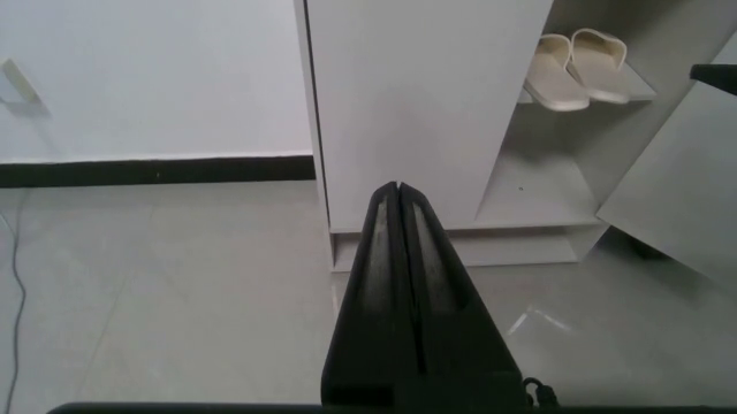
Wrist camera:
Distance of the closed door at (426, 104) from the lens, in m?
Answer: 0.446 m
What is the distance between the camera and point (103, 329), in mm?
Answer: 673 mm
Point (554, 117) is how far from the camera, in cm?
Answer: 77.7 cm
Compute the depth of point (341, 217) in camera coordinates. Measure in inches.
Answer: 23.5 in
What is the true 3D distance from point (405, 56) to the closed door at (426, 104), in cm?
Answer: 6.7 cm
